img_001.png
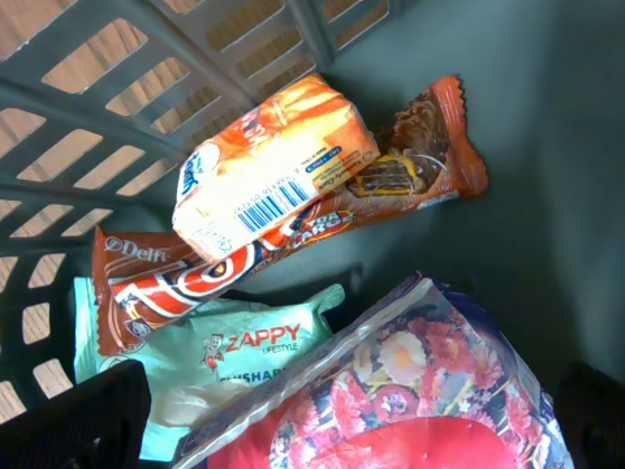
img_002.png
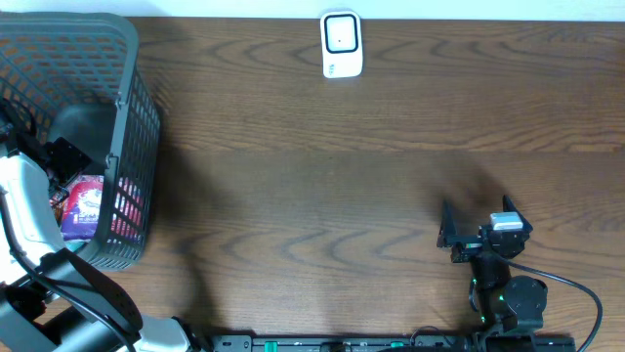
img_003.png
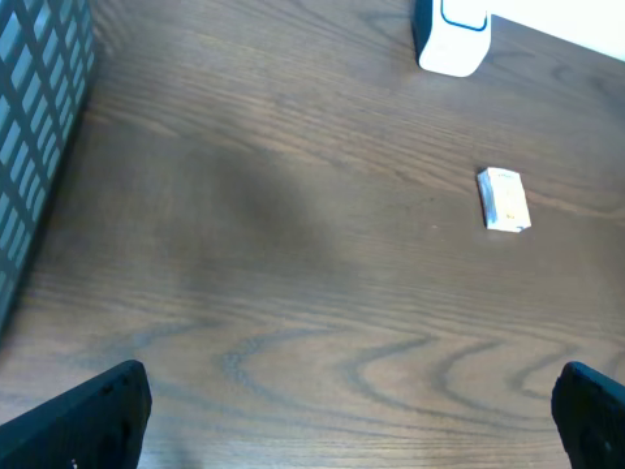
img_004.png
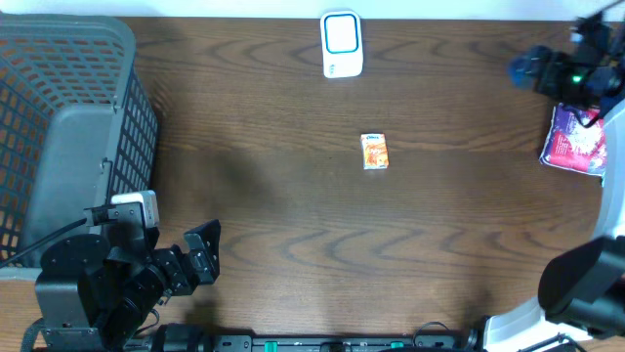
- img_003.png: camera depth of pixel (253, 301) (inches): 15.7
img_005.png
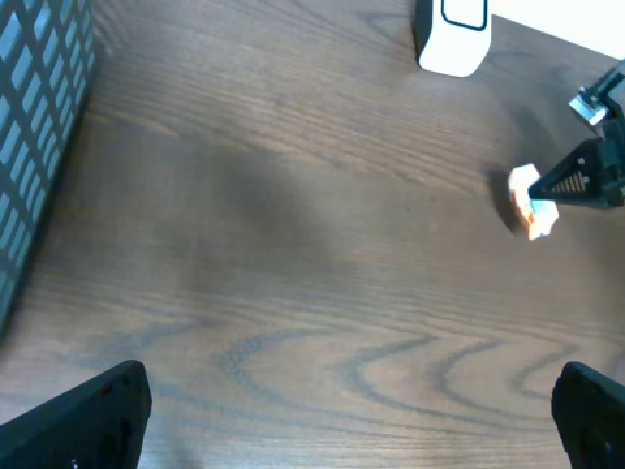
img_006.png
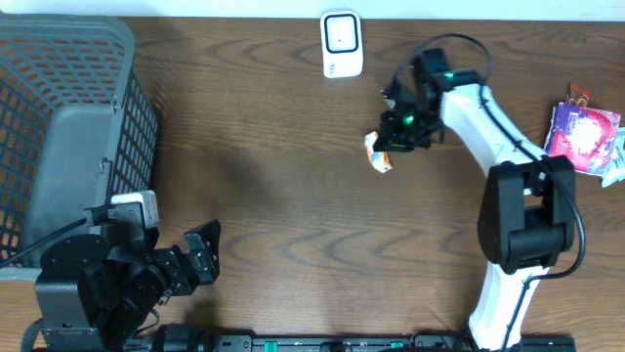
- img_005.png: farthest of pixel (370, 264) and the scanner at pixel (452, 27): scanner at pixel (452, 27)
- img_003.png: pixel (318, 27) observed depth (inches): 21.2
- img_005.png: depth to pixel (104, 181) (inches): 15.8
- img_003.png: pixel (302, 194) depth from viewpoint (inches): 17.8
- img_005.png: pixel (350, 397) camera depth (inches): 15.4
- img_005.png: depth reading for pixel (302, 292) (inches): 16.3
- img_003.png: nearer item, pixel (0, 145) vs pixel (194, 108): pixel (0, 145)
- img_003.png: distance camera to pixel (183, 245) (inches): 15.8
